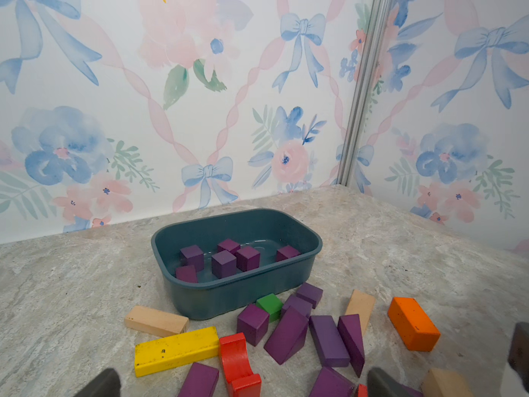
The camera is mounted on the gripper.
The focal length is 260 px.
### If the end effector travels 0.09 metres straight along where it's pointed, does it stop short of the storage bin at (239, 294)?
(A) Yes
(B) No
A

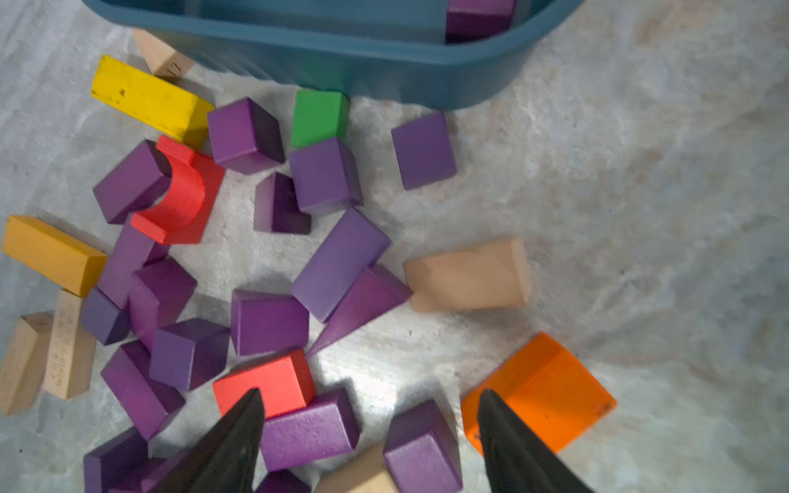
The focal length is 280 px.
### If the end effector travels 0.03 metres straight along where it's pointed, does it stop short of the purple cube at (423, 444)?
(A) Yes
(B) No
B

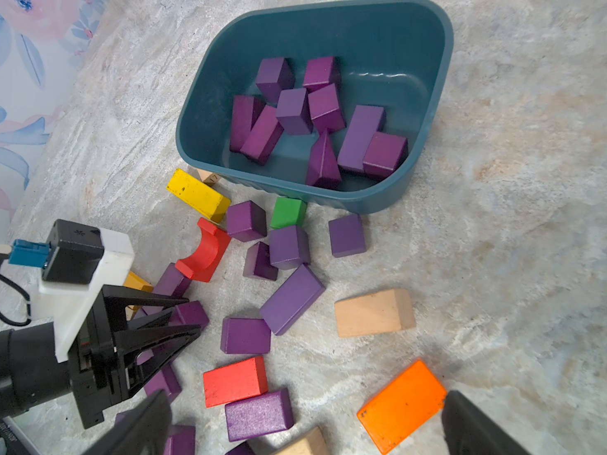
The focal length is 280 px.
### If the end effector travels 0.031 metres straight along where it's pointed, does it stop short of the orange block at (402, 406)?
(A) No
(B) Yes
B

